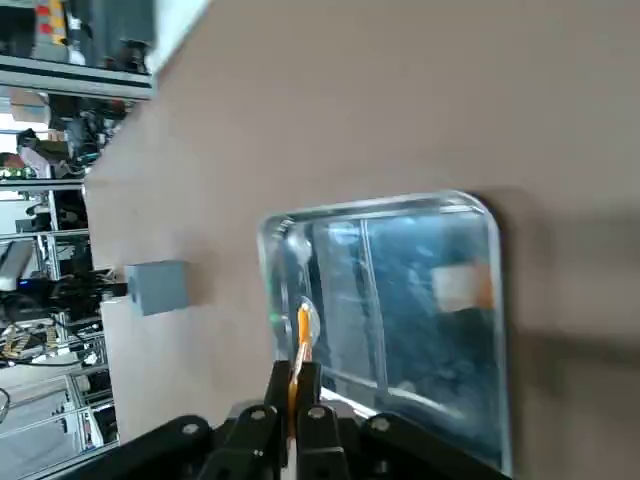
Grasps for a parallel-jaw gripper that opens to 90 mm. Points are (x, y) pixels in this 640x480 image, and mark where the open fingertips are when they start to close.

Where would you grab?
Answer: [[336, 185], [342, 236]]

